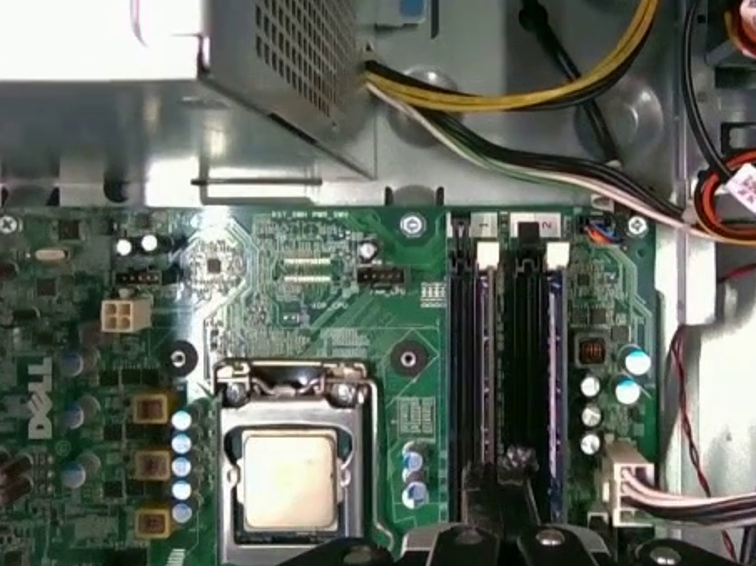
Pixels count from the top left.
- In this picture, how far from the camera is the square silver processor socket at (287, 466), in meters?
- 0.21 m
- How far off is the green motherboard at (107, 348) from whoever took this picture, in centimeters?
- 21 cm
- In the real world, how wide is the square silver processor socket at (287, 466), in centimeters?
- 3 cm
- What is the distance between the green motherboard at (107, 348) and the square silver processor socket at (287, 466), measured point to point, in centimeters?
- 7 cm
